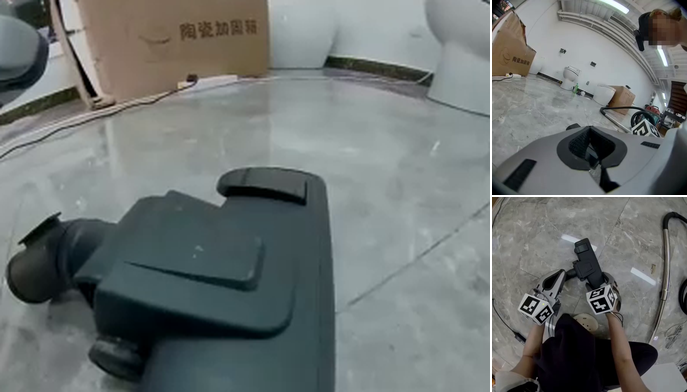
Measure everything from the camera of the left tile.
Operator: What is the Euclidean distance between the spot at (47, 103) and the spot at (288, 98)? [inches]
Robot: 69.1 in.
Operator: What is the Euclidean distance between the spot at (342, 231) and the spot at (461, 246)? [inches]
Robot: 4.1 in.
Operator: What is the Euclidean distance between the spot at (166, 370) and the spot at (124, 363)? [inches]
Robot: 1.2 in.
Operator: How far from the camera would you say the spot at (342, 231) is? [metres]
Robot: 0.202 m.
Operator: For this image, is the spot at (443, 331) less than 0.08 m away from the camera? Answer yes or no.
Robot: No.
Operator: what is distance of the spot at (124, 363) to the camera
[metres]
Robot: 0.086 m.
